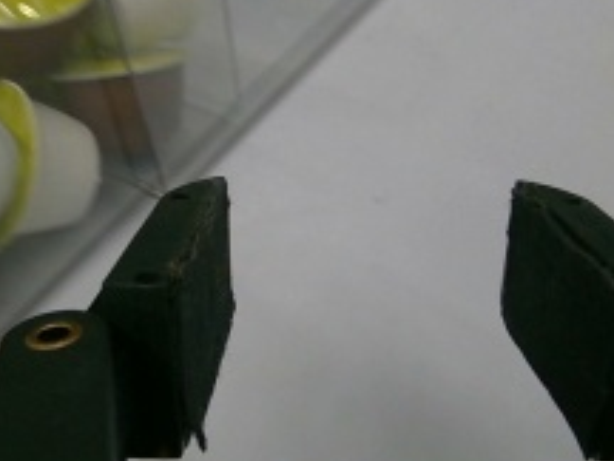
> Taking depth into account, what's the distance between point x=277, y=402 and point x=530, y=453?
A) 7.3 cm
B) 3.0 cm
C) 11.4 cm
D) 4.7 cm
A
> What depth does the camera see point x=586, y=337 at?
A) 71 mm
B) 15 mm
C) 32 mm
A
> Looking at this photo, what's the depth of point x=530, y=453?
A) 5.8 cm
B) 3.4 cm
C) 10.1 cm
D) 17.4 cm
D
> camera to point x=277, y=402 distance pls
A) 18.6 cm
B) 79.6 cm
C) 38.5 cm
A
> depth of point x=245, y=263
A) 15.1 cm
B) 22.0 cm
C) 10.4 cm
B
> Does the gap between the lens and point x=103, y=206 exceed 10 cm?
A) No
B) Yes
B
